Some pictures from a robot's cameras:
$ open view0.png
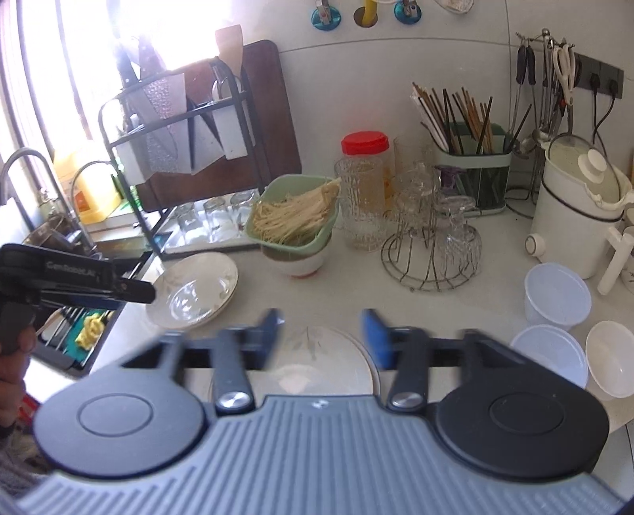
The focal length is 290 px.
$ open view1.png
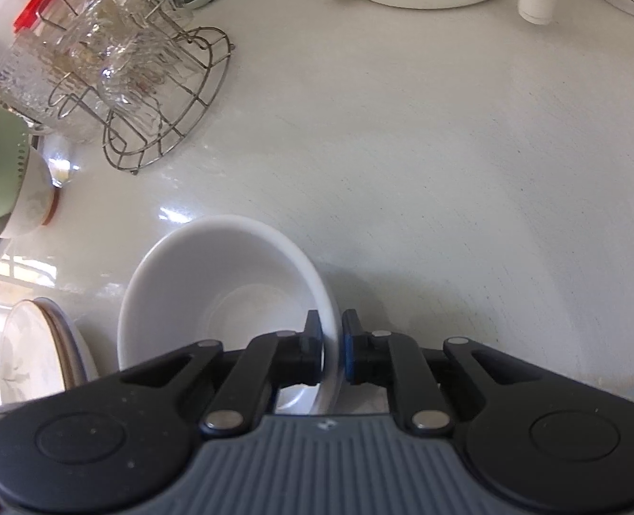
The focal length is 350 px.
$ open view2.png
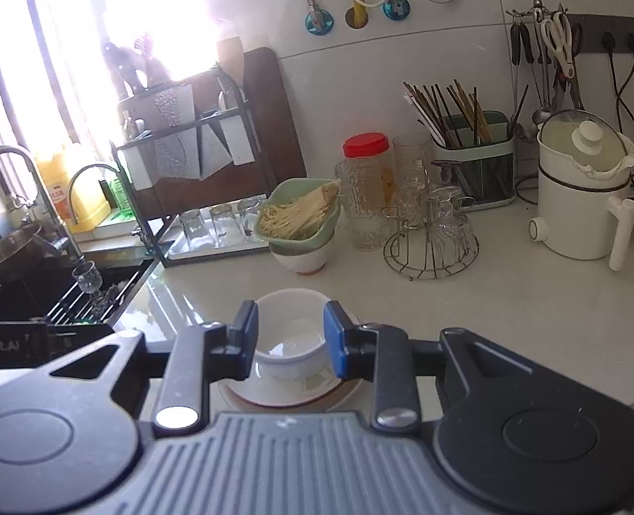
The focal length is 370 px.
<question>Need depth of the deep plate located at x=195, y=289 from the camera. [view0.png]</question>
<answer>Approximately 503 mm.</answer>
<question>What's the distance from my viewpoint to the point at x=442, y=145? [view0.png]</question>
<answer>478 mm or so.</answer>
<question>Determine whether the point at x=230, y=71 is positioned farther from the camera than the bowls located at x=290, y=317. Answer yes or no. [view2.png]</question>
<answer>yes</answer>
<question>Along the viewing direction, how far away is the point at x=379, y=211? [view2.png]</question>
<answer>645 mm from the camera.</answer>
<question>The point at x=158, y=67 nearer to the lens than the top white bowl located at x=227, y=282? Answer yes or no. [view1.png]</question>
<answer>no</answer>
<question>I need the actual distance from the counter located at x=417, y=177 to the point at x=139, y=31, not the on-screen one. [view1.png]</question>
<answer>218 mm</answer>
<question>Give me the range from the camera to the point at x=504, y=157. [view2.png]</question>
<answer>That's 643 mm.</answer>
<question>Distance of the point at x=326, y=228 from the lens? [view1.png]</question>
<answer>The depth is 202 mm.</answer>
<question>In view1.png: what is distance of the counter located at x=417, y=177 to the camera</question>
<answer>The depth is 187 mm.</answer>
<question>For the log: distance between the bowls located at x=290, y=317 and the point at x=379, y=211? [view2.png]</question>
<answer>~265 mm</answer>
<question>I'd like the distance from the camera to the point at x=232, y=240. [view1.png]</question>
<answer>It's about 147 mm away.</answer>
